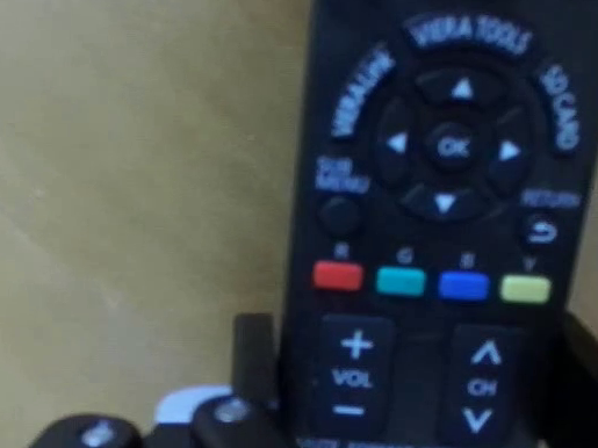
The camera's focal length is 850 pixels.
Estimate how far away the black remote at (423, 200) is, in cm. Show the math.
Real span ≈ 4.8 cm
Edge pixels: (296, 189), (582, 215)
Span in pixels = √((582 - 296)² + (215 - 189)²) = 287 px
Distance from the camera = focal length · real span / span in pixels = 850 · 4.8 / 287 = 14.2 cm
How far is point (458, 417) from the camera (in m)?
0.16
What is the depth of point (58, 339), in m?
0.18
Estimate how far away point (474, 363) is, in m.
0.15
